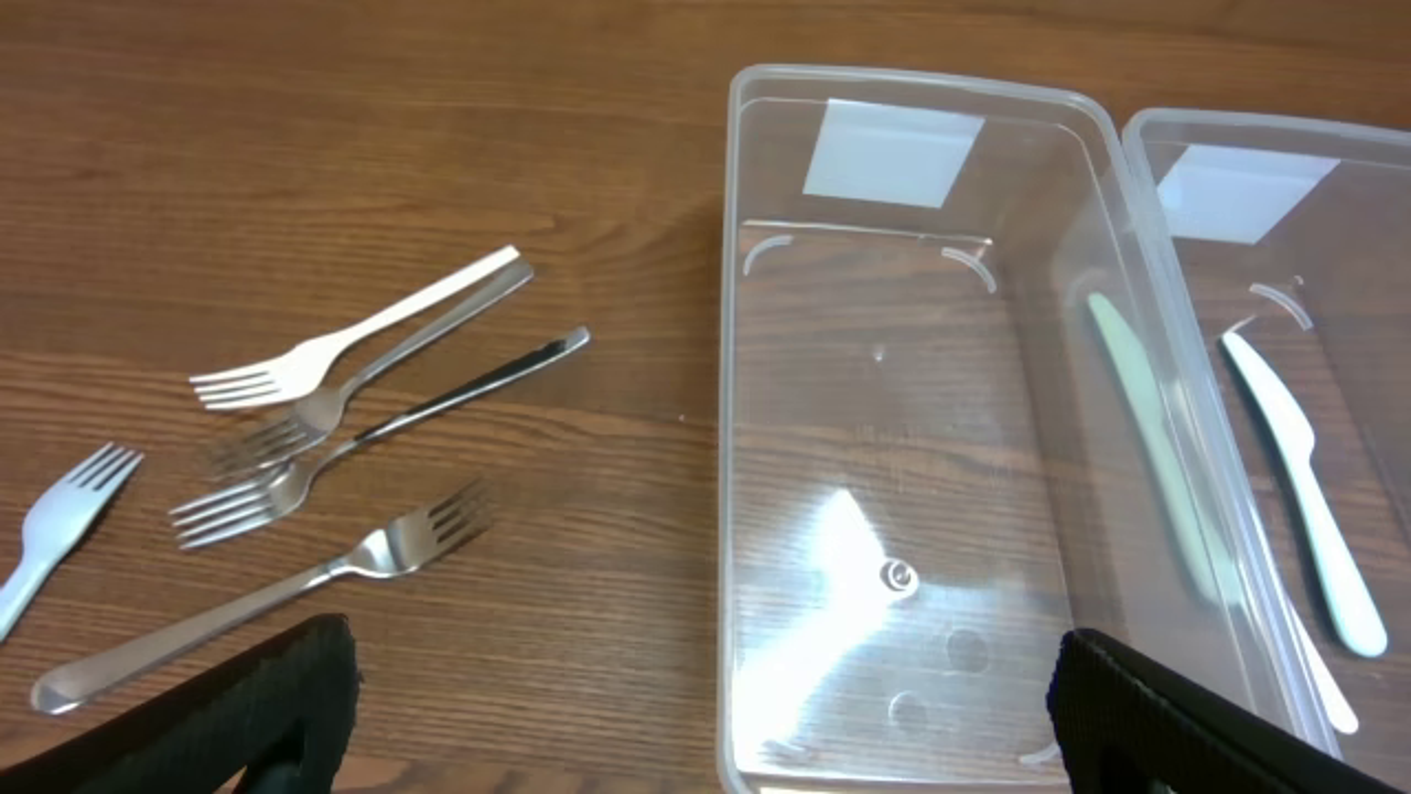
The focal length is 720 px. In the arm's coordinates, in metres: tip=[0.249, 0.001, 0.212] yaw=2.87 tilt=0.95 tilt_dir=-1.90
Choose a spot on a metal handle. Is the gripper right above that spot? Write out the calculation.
Metal handle: at (76, 682)
Going straight down, the gripper lands at: (655, 739)
Error right in the image ~ -0.231 m
Error up in the image ~ 0.017 m
Image right, in the arm's axes = (cos(yaw), sin(yaw)) = (cos(2.87), sin(2.87)) = (-0.963, 0.268)
Image up, in the arm's axes = (-sin(yaw), cos(yaw)) = (-0.268, -0.963)
Move = error right * image right + error up * image up = -0.231 * (-0.963, 0.268) + 0.017 * (-0.268, -0.963) = (0.218, -0.078) m
New position = tip + move = (0.249, 0.001) + (0.218, -0.078) = (0.467, -0.077) m
Distance to move = sqrt(0.218**2 + (-0.078)**2) = 0.232 m
Lined up (within 0.02 m)? 0.232 >= 0.02, so no
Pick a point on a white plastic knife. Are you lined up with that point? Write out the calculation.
White plastic knife: at (1359, 627)
Going straight down, the gripper lands at: (655, 739)
Error right in the image ~ 0.320 m
Error up in the image ~ 0.051 m
Image right, in the arm's axes = (cos(yaw), sin(yaw)) = (cos(2.87), sin(2.87)) = (-0.963, 0.268)
Image up, in the arm's axes = (-sin(yaw), cos(yaw)) = (-0.268, -0.963)
Move = error right * image right + error up * image up = 0.320 * (-0.963, 0.268) + 0.051 * (-0.268, -0.963) = (-0.322, 0.037) m
New position = tip + move = (0.249, 0.001) + (-0.322, 0.037) = (-0.073, 0.038) m
Distance to move = sqrt((-0.322)**2 + 0.037**2) = 0.324 m
Lined up (within 0.02 m)? 0.324 >= 0.02, so no
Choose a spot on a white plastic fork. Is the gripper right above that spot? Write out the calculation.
White plastic fork: at (281, 378)
Going straight down, the gripper lands at: (655, 739)
Error right in the image ~ -0.190 m
Error up in the image ~ 0.156 m
Image right, in the arm's axes = (cos(yaw), sin(yaw)) = (cos(2.87), sin(2.87)) = (-0.963, 0.268)
Image up, in the arm's axes = (-sin(yaw), cos(yaw)) = (-0.268, -0.963)
Move = error right * image right + error up * image up = -0.190 * (-0.963, 0.268) + 0.156 * (-0.268, -0.963) = (0.141, -0.201) m
New position = tip + move = (0.249, 0.001) + (0.141, -0.201) = (0.390, -0.200) m
Distance to move = sqrt(0.141**2 + (-0.201)**2) = 0.246 m
Lined up (within 0.02 m)? 0.246 >= 0.02, so no
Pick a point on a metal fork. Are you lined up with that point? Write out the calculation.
Metal fork: at (448, 521)
Going straight down, the gripper lands at: (655, 739)
Error right in the image ~ -0.098 m
Error up in the image ~ 0.088 m
Image right, in the arm's axes = (cos(yaw), sin(yaw)) = (cos(2.87), sin(2.87)) = (-0.963, 0.268)
Image up, in the arm's axes = (-sin(yaw), cos(yaw)) = (-0.268, -0.963)
Move = error right * image right + error up * image up = -0.098 * (-0.963, 0.268) + 0.088 * (-0.268, -0.963) = (0.071, -0.111) m
New position = tip + move = (0.249, 0.001) + (0.071, -0.111) = (0.320, -0.110) m
Distance to move = sqrt(0.071**2 + (-0.111)**2) = 0.132 m
Lined up (within 0.02 m)? 0.132 >= 0.02, so no
